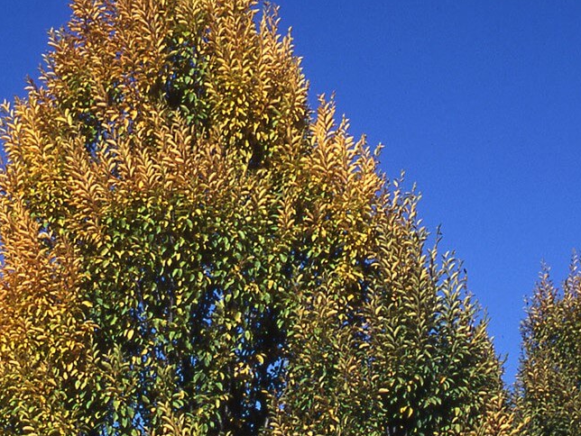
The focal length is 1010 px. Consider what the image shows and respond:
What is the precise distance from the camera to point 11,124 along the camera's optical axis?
72.5 ft

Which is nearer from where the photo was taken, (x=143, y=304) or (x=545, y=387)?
(x=143, y=304)

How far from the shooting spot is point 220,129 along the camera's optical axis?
21.3 meters

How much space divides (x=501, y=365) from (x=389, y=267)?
3.21 metres

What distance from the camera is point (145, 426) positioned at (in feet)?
62.7

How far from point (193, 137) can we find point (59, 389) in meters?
6.34

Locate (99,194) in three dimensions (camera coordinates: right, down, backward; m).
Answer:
(-3.77, -0.47, -19.86)

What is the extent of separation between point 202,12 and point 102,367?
27.1ft

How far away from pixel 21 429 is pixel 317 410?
5.77m

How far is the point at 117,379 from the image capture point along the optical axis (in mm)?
18839

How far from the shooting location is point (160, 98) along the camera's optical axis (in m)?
22.3

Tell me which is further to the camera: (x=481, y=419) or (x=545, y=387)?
(x=545, y=387)

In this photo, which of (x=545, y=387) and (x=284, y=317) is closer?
(x=284, y=317)

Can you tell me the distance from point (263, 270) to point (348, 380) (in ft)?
9.63

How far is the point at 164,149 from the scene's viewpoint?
2008 cm

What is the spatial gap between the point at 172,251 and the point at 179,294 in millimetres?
854

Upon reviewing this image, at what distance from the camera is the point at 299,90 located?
72.6 feet

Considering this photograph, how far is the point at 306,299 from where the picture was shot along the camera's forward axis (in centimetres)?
1939

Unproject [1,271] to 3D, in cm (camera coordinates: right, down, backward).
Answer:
(-593, 110, -2048)

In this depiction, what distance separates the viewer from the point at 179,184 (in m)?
19.6

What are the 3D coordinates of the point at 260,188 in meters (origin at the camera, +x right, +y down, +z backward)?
(-0.60, -0.58, -20.13)
